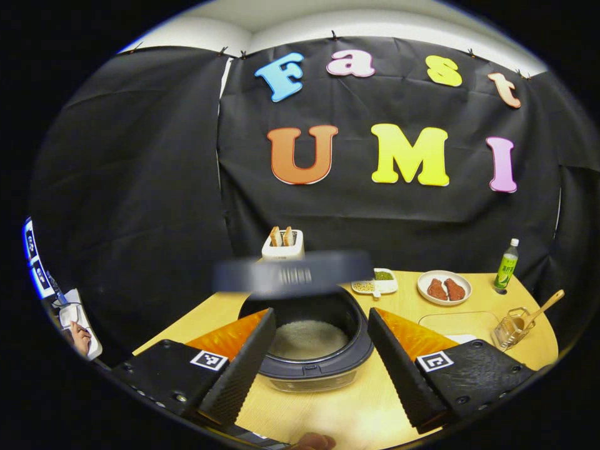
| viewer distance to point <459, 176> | 598 millimetres. |
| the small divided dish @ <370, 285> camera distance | 576 millimetres. |
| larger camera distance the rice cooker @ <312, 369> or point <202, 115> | Point <202, 115>. |
